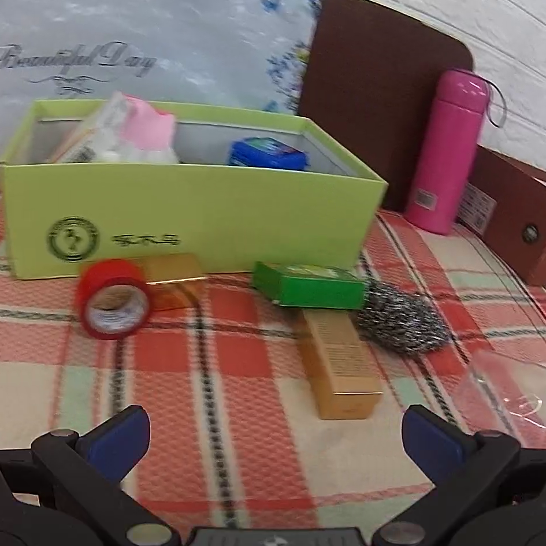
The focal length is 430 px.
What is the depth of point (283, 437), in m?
0.22
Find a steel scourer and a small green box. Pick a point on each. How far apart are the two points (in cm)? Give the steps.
Steel scourer: at (400, 322), depth ≈ 28.4 cm
Small green box: at (310, 286), depth ≈ 27.5 cm
Gap in the image plane ≈ 6.7 cm
Depth gap = 28.4 − 27.5 = 0.9 cm
Distance = √(gap in the image plane² + depth gap²) = √(6.7² + 0.9²) = 6.8 cm
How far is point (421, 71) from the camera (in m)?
0.42
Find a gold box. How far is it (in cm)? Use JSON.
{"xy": [177, 281], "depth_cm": 27.0}
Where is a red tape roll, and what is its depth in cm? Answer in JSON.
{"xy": [115, 299], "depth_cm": 23.7}
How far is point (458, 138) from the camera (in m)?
0.42
